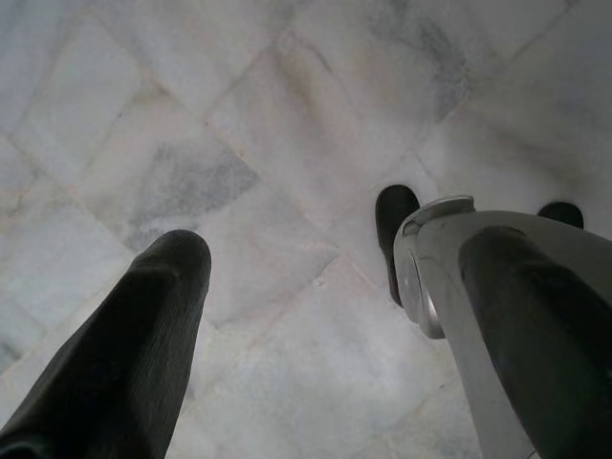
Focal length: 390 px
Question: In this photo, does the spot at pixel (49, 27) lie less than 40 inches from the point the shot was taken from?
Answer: yes

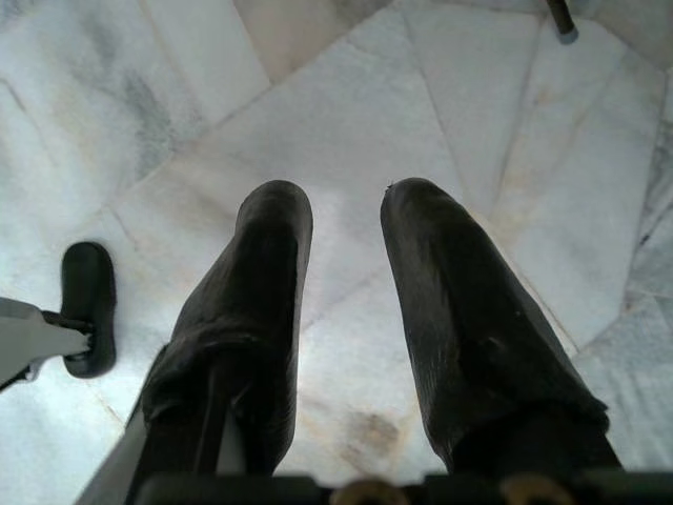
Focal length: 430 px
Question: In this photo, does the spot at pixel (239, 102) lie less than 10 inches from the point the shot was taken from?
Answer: no

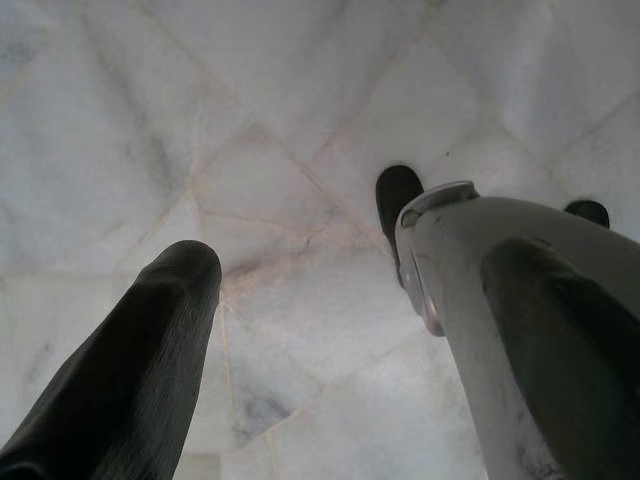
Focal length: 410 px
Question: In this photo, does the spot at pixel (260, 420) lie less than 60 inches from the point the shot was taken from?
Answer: yes

